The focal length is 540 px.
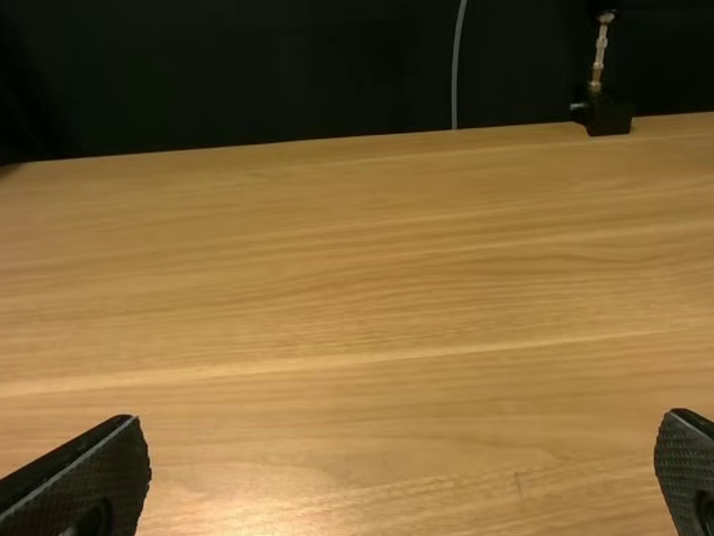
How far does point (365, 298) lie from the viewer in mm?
358

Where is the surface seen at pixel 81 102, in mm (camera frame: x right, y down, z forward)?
(-334, -201, 660)

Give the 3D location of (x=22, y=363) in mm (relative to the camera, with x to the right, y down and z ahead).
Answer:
(-201, 57, 335)

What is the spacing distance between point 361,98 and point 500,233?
335mm

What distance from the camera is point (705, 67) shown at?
2.130ft

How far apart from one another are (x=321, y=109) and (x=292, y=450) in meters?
0.50

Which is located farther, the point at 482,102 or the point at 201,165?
the point at 482,102

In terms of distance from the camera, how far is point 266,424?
0.918ft

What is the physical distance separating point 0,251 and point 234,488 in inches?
12.74

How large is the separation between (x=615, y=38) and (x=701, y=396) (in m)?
0.53

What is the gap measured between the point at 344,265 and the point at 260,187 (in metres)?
0.16

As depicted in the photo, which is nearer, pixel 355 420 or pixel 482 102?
pixel 355 420

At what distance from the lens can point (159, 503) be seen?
0.25 metres

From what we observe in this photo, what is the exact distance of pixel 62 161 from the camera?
59.6 centimetres

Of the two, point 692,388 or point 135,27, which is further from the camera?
point 135,27

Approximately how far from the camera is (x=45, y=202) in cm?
51.4

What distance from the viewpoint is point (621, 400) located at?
10.63 inches

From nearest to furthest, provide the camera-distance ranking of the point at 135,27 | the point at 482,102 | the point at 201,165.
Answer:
the point at 201,165 → the point at 135,27 → the point at 482,102

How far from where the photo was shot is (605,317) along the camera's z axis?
32.2 cm

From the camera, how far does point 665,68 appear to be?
0.65m

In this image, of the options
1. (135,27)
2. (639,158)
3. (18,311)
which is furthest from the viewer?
(135,27)

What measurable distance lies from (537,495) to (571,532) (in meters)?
0.02

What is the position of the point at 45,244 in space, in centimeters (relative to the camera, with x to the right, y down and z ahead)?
(-25.4, -1.9, 45.1)
